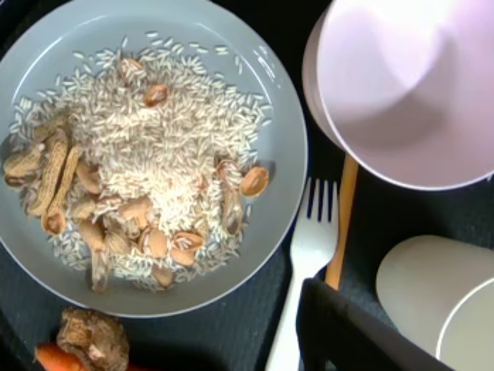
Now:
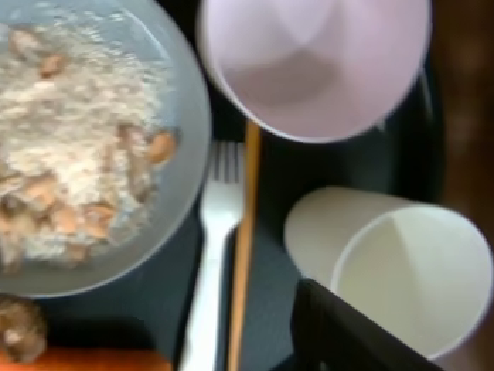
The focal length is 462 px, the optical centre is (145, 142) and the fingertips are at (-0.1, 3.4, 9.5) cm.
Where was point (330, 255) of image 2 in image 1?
[432, 319]
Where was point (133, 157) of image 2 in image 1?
[227, 188]
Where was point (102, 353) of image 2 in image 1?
out of view
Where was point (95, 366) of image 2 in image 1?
out of view
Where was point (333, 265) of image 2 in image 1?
[438, 331]
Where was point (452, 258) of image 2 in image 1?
out of view
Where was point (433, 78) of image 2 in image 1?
out of view
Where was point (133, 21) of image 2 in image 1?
[236, 56]
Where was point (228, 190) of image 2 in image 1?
[320, 229]
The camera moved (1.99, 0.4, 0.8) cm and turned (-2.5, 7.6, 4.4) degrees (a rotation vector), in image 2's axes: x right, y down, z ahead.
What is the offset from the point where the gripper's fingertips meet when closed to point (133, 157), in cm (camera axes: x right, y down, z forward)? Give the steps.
Same point in image 1: (227, 188)
Lens distortion: small
Without the rotation = (227, 188) rotated by (2.5, -7.6, -4.4) degrees = (167, 163)
Disparity in x = 167 - 133 = 34 px
Pixels from centre = 167 - 145 = 22 px
Depth = (focal length × move right - pixels from centre × move ahead) / disparity = (462 × 1.99 - 22 × 0.8) / 34 = (919.38 - 17.6) / 34 = 901.78 / 34 = 26.5 cm
Right of the camera = (x - centre x) × depth / focal length = (133 - 145) × 26.5 / 462 = -0.7 cm
Down from the camera = (y - centre y) × depth / focal length = (157 - 142) × 26.5 / 462 = 0.9 cm
Offset = (right, down, depth) - fingertips = (-0.7, 0.9, 26.5) - (-0.1, 3.4, 9.5) = (-0.6, -2.5, 17.0) cm
Between the fingers? no
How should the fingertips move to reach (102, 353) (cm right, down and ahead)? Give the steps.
Same point in image 1: out of view, so can't triangulate
Depth ≈ 27.7 cm
Right of the camera = (x - centre x) × depth / focal length = (102 - 145) × 27.7 / 462 = -2.6 cm
Down from the camera = (y - centre y) × depth / focal length = (353 - 142) × 27.7 / 462 = 12.7 cm
Offset = (right, down, depth) - fingertips = (-2.6, 12.7, 27.7) - (-0.1, 3.4, 9.5) = (-2.5, 9.3, 18.2) cm
Between the fingers? no
